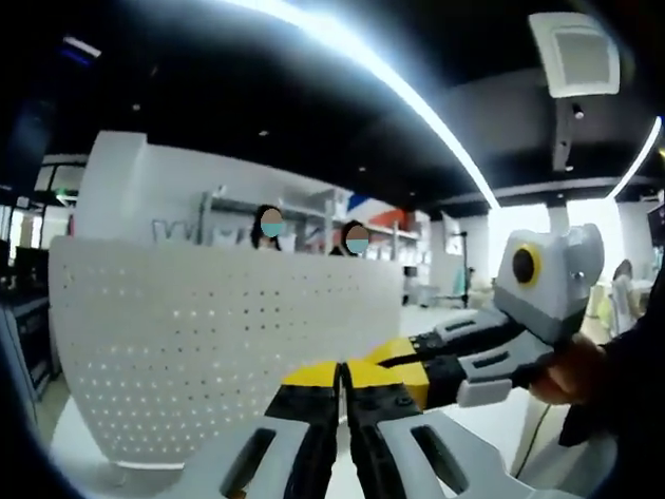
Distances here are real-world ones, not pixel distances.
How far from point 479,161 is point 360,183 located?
222.4 cm

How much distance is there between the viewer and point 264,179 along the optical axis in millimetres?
2931

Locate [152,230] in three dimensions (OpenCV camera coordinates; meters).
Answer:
(-2.033, -0.231, 1.930)

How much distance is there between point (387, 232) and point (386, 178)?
104.9 centimetres

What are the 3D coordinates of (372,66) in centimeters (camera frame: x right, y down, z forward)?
(28.4, -137.4, 125.4)

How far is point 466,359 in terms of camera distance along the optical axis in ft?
0.330

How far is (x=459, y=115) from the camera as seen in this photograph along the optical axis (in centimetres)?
213.6

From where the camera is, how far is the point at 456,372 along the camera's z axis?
0.093 m

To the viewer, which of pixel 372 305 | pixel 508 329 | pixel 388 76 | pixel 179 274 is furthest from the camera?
pixel 388 76

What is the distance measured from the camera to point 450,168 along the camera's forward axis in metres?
3.436

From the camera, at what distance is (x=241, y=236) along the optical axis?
2.094m

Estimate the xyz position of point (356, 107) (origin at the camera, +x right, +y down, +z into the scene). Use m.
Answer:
(0.265, -1.662, 2.231)

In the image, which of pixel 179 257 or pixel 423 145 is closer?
pixel 179 257

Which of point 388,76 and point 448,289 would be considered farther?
point 448,289

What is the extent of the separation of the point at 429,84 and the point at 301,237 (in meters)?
2.614

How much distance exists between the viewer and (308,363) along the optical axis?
357mm

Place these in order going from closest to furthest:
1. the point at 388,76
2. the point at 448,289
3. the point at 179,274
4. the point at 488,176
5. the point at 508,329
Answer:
the point at 508,329 < the point at 179,274 < the point at 388,76 < the point at 488,176 < the point at 448,289

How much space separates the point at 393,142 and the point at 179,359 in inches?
131.52

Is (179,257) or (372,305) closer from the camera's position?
(179,257)

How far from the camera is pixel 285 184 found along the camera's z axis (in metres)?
3.142

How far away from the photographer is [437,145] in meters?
2.865

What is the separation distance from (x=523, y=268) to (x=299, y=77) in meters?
2.434

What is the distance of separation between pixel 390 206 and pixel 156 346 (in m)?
5.035
